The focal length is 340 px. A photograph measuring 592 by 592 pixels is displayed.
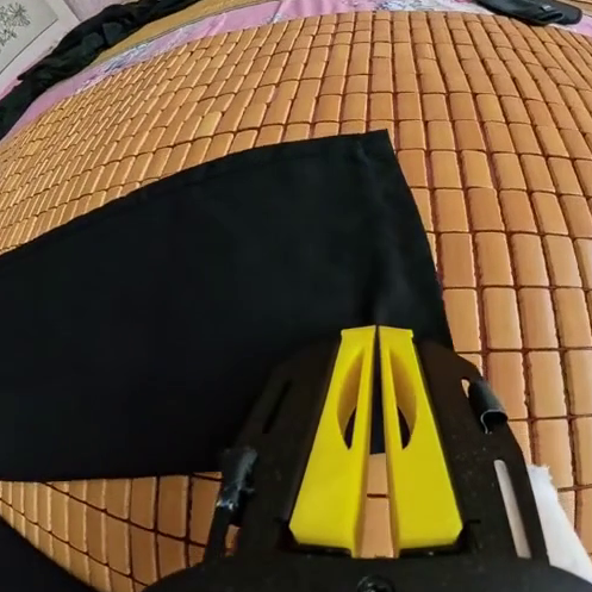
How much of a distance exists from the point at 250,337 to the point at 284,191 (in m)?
0.11

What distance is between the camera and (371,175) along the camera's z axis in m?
0.22

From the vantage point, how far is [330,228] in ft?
0.69

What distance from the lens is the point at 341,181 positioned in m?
0.23

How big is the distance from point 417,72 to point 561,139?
0.496 ft

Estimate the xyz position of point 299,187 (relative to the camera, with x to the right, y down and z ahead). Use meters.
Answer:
(0.000, -0.075, 0.231)

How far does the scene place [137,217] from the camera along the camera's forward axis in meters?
0.27

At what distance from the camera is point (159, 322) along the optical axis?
21.6 cm

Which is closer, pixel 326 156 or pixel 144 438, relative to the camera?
pixel 144 438

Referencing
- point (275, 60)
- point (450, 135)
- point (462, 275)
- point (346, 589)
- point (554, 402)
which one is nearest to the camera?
point (346, 589)

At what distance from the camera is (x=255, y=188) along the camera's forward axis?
24.1 centimetres

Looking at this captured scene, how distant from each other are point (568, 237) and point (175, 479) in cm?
28.2

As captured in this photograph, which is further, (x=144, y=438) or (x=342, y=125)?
(x=342, y=125)

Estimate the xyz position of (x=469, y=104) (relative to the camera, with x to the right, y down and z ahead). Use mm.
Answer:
(136, -167, 232)

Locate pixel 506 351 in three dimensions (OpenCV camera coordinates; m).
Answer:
(0.110, 0.028, 0.150)

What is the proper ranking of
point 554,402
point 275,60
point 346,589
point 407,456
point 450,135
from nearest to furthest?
point 346,589, point 407,456, point 554,402, point 450,135, point 275,60

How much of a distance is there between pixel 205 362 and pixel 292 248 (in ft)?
0.28

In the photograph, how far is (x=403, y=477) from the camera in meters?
0.06

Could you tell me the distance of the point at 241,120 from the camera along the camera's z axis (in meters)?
0.29

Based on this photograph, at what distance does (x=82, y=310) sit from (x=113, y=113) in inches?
12.38

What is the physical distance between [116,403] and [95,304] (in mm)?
82

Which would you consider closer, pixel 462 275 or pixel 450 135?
pixel 462 275

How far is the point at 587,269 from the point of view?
5.93 inches
